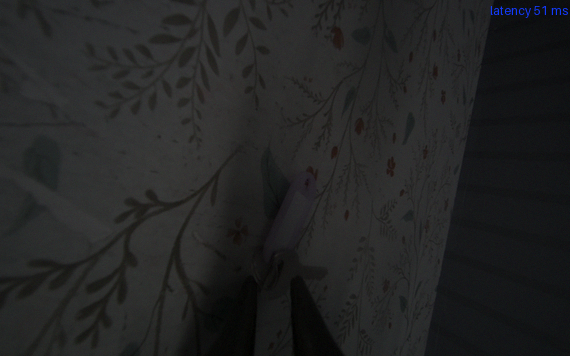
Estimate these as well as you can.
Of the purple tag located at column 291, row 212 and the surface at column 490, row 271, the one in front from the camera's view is the purple tag located at column 291, row 212.
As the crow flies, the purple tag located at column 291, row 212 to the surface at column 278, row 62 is 6.7 cm.
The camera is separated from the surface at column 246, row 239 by 9.3 cm.
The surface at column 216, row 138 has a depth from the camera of 8.0 cm.
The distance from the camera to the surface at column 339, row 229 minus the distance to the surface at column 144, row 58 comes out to 7.3 cm.
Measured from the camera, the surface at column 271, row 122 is 9.5 cm away.
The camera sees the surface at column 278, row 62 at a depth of 9.4 cm.
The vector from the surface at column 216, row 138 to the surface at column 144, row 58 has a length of 3.2 cm.
